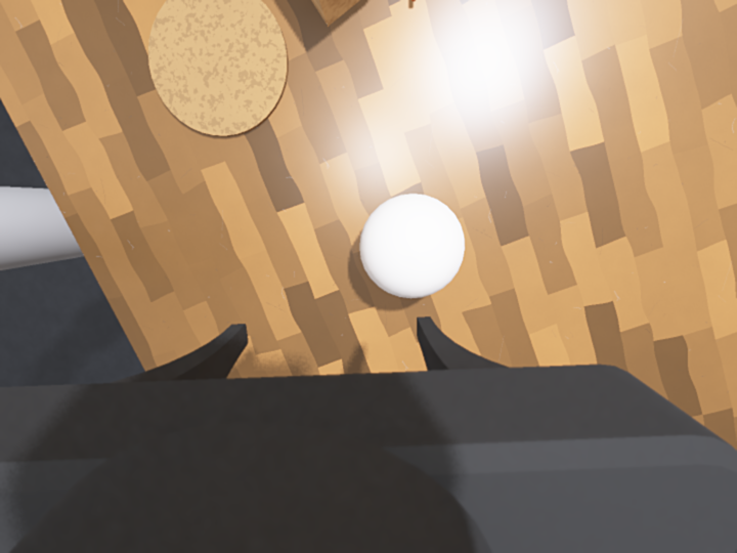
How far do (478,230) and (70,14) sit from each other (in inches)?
12.68

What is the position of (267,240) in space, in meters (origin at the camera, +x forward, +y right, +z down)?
(0.267, -0.076, -0.028)

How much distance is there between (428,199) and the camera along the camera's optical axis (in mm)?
211

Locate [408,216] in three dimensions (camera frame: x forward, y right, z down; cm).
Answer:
(19.9, 2.3, -3.4)

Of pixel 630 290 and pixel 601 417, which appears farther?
pixel 630 290

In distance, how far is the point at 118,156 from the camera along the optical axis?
0.856 feet

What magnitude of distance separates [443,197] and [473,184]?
0.022m

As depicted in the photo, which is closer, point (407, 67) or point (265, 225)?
point (407, 67)

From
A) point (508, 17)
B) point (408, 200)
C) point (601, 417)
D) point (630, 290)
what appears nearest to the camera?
point (601, 417)

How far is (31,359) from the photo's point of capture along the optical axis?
4.076ft

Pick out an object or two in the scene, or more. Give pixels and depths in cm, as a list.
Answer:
- coaster [218,64]: 24.1 cm
- ball [412,246]: 19.6 cm

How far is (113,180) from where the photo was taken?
26.5 cm

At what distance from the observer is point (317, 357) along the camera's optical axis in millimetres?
284

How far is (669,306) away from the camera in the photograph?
0.853 feet

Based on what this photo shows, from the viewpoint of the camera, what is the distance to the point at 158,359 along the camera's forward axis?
0.293 metres

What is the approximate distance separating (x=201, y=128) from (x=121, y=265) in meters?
0.126

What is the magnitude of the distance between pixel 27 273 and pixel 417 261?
60.03 inches

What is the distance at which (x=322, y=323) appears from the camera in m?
0.278
